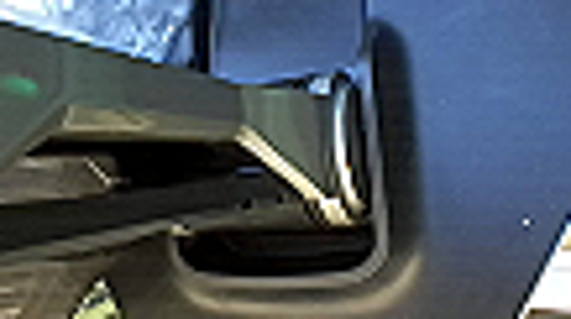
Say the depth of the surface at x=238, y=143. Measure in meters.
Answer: 0.279
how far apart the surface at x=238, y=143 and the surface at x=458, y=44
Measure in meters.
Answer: 0.214
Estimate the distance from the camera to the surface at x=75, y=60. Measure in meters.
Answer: 0.171
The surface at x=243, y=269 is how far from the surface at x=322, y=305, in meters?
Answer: 0.077
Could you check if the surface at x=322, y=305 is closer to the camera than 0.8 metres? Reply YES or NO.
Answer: YES.
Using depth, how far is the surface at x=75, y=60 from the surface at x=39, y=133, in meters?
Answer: 0.032
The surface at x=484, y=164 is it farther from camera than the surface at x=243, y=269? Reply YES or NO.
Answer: NO.
